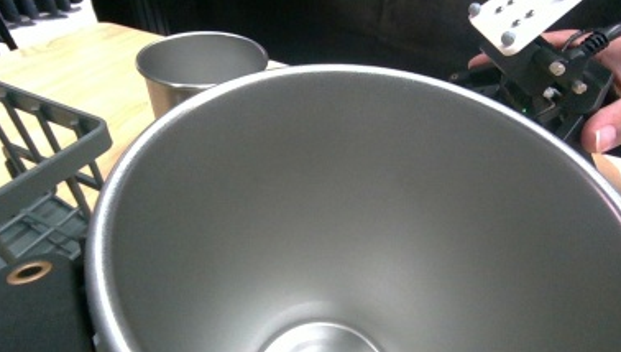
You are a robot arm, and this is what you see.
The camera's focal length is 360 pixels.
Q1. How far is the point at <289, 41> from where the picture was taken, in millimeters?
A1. Its depth is about 1273 mm.

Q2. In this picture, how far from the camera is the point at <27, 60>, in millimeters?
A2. That's 374 mm.

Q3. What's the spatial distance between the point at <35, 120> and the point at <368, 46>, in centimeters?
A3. Roughly 101 cm in a straight line.

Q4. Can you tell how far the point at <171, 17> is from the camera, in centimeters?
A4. Roughly 131 cm from the viewpoint.

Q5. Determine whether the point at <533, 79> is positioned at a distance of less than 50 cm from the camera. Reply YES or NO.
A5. YES

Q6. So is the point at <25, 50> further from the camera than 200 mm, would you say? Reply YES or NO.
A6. YES

